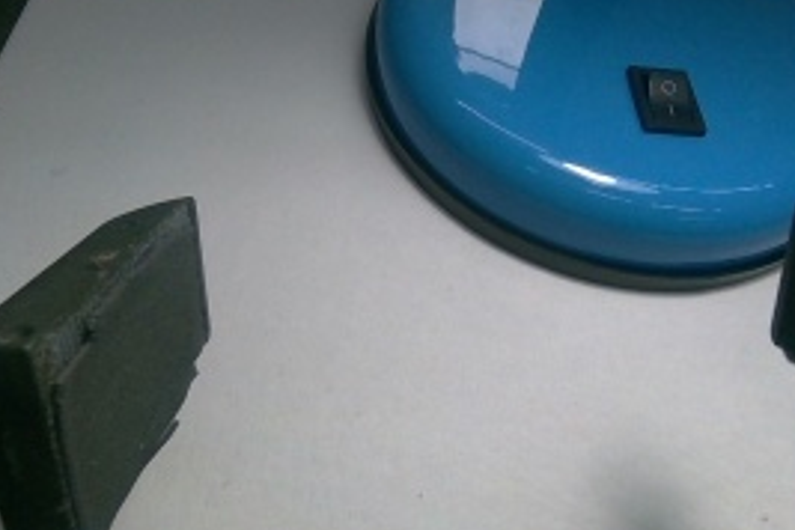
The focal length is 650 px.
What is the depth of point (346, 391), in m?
0.13
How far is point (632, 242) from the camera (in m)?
0.14
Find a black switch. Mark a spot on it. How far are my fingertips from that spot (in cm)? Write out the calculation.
Where the fingertips would meet: pixel (480, 229), depth ≈ 11.2 cm
Black switch: pixel (671, 114), depth ≈ 15.0 cm
Ahead = object depth - fingertip depth = 15.0 - 11.2 = 3.8 cm
Right of the fingertips ≈ 4.8 cm
Down from the fingertips ≈ -2.6 cm
Straight-line distance = √(ahead² + right² + down²) = √(3.8² + 4.8² + (-2.6)²) = 6.7 cm
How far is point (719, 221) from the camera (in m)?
0.14
